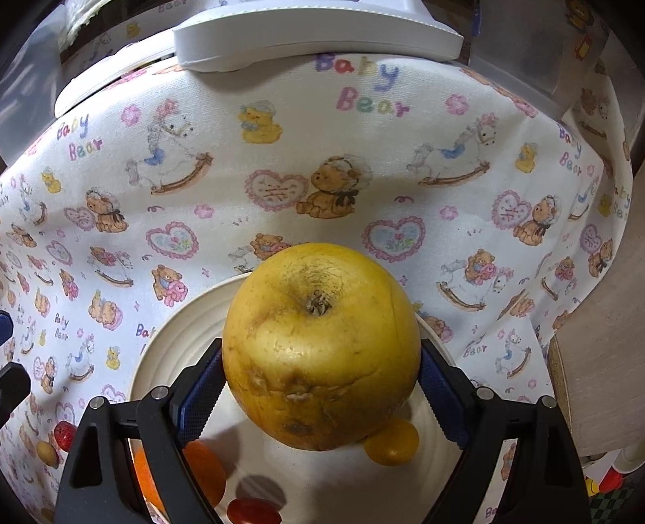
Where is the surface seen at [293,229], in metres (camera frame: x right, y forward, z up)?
(-0.015, 0.132, 0.017)

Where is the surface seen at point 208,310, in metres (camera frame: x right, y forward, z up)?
(-0.070, 0.140, -0.029)

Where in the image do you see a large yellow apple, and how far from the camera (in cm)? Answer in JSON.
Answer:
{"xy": [321, 348], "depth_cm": 6.9}

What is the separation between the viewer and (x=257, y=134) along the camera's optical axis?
0.085m

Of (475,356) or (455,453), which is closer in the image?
(455,453)

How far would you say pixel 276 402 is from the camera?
0.068 m

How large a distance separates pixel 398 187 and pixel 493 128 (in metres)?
0.057

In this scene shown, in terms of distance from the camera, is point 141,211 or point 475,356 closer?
point 141,211

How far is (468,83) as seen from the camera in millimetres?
70

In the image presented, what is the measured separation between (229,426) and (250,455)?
22mm

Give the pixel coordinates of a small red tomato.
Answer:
[253,513]

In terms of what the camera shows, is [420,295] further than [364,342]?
Yes

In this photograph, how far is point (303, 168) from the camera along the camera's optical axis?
10.1cm

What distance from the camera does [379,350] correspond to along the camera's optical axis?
7.2cm

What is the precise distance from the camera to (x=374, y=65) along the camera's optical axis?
0.067 m

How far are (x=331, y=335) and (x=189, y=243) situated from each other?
0.107 m

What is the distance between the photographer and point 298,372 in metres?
0.067

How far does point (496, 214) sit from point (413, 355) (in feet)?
0.319

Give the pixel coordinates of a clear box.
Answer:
(539, 45)

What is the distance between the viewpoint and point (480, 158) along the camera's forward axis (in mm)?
96

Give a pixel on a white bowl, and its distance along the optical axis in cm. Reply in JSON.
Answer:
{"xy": [168, 356], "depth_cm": 12.4}

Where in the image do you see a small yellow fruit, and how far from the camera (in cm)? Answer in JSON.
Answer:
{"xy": [392, 444], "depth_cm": 9.6}
